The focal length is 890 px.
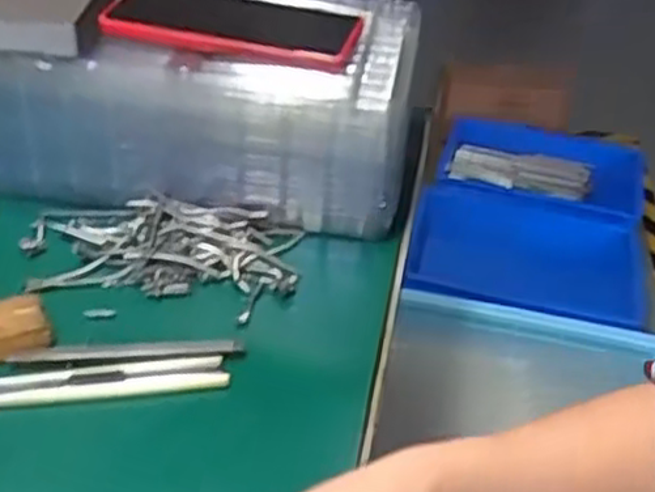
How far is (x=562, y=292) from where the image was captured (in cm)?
156.5

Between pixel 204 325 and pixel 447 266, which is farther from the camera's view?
pixel 447 266

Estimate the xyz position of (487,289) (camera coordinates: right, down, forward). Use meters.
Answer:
(0.264, 0.073, 1.482)

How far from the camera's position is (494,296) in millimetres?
1474

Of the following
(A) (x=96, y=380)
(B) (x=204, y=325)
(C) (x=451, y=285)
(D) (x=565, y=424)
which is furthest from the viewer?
(C) (x=451, y=285)

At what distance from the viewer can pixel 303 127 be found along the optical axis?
1.768ft

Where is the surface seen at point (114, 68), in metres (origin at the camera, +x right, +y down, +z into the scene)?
(-0.127, -0.106, 0.529)

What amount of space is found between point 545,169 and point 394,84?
1.306 metres

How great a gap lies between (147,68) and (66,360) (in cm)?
18.2

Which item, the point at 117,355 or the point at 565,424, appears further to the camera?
the point at 117,355

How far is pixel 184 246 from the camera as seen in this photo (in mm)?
546

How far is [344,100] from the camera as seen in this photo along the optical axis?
0.538 metres

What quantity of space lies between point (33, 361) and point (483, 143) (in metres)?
1.526

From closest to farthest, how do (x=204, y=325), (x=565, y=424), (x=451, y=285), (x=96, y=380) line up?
(x=565, y=424) < (x=96, y=380) < (x=204, y=325) < (x=451, y=285)

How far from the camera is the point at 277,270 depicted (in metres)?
0.544

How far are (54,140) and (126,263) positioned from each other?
97 mm

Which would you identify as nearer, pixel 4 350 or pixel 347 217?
pixel 4 350

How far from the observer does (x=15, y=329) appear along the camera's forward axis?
46.6 centimetres

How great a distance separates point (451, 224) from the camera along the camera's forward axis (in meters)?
1.520

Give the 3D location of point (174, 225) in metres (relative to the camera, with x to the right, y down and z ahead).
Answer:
(-0.096, -0.013, 0.556)

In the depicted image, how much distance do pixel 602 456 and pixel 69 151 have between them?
0.374 meters

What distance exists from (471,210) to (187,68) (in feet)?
3.538

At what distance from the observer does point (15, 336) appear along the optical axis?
0.464 m
